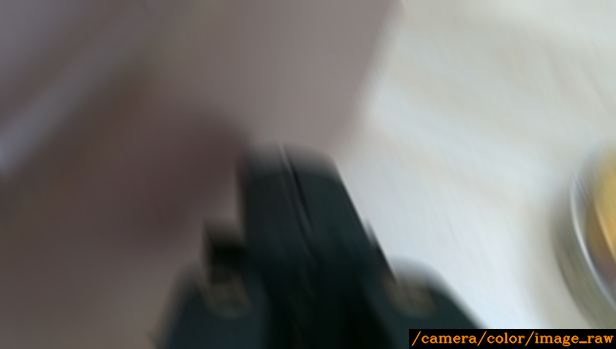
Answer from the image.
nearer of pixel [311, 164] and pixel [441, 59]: pixel [311, 164]
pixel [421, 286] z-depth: 7.5 cm
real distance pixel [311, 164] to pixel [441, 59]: 12.3 cm
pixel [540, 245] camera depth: 18.2 cm
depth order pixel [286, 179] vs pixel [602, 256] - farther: pixel [602, 256]
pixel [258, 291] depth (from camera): 7.1 cm
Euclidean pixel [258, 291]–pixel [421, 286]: 2.1 cm
